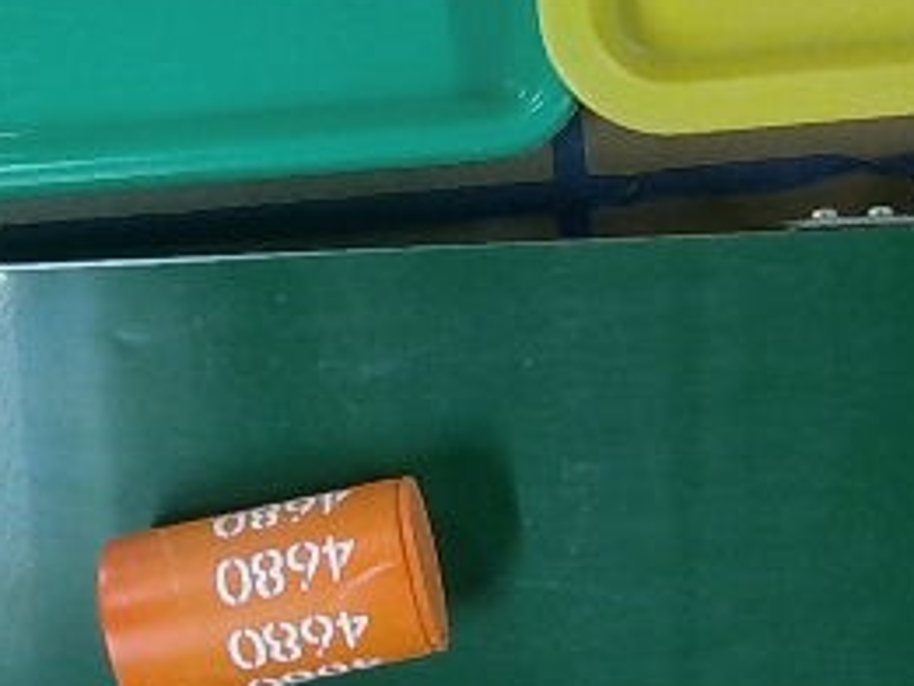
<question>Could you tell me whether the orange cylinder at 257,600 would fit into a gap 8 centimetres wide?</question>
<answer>yes</answer>
